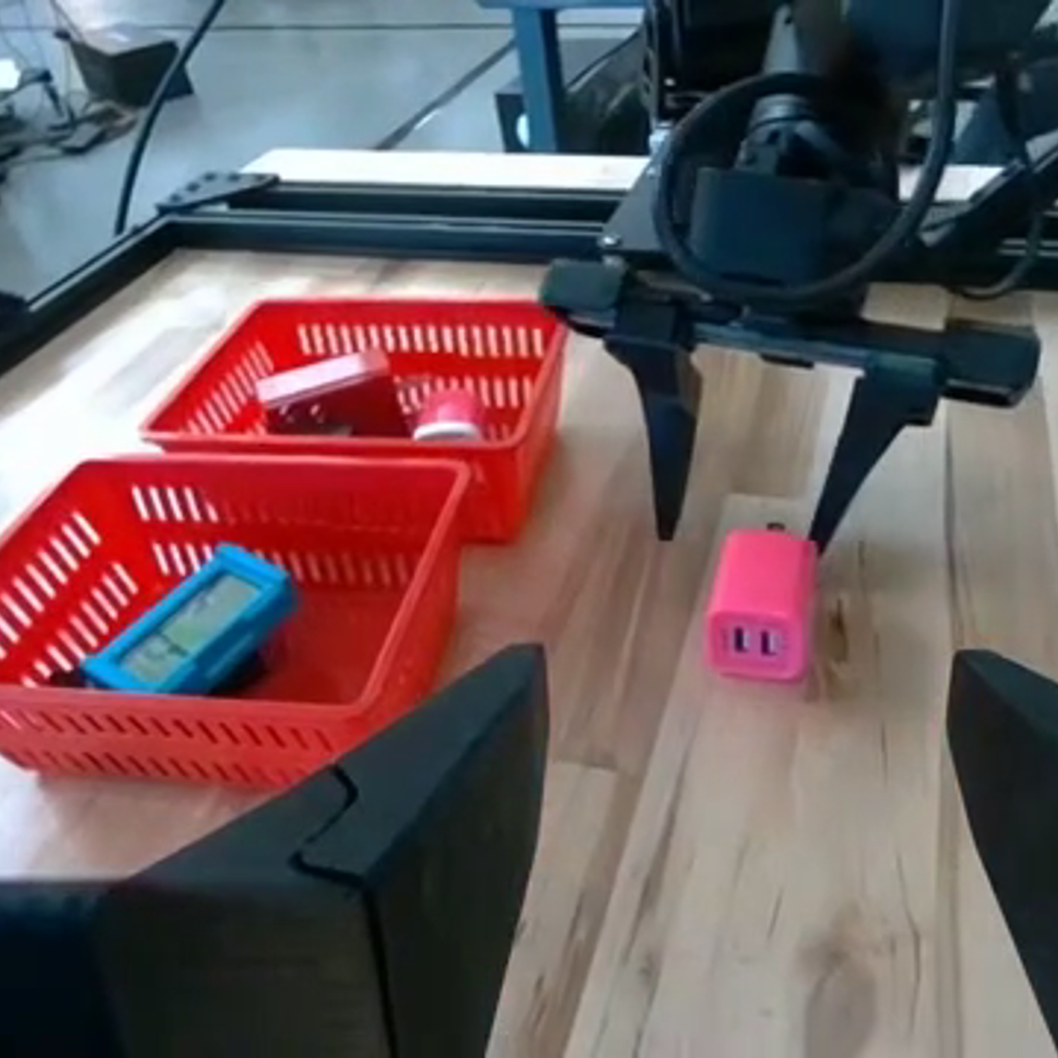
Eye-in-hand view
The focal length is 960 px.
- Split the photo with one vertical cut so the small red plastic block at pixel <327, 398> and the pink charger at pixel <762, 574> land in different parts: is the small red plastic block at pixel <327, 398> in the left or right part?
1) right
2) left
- 2
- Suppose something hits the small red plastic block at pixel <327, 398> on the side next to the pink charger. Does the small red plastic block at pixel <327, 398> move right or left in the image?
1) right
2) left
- 2
